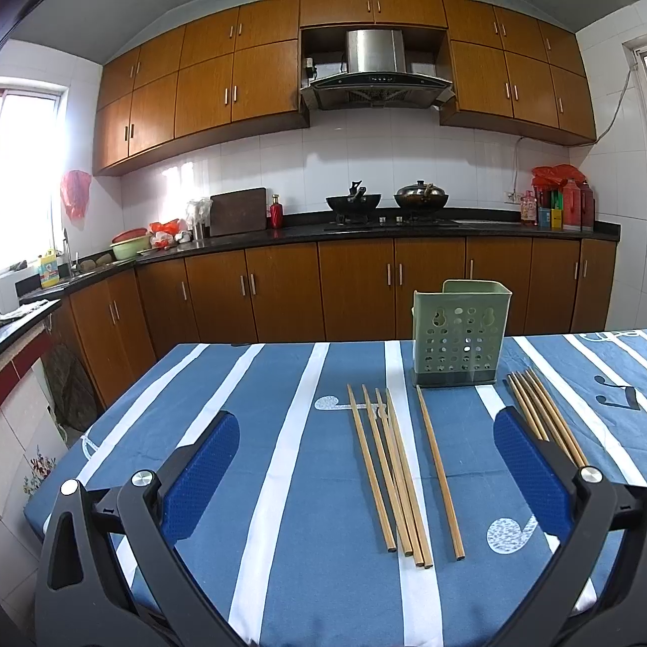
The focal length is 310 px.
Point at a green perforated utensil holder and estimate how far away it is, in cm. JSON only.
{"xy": [460, 322], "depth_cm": 39.1}
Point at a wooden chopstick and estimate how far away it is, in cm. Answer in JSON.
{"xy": [430, 430], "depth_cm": 33.8}
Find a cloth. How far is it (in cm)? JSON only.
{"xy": [286, 549], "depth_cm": 19.9}
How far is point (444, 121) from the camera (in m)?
1.65
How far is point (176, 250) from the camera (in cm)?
151.9
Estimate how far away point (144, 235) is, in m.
1.71
